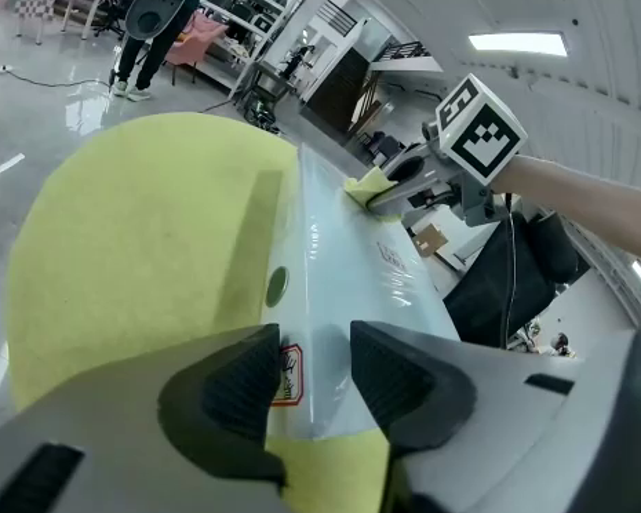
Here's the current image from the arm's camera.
* **pixel (x=193, y=328) or pixel (x=476, y=235) nearer camera:** pixel (x=193, y=328)
* **depth reading for pixel (x=130, y=149):** 13.0 centimeters
* **pixel (x=193, y=328)–pixel (x=354, y=304) distance:** 9.9 centimeters
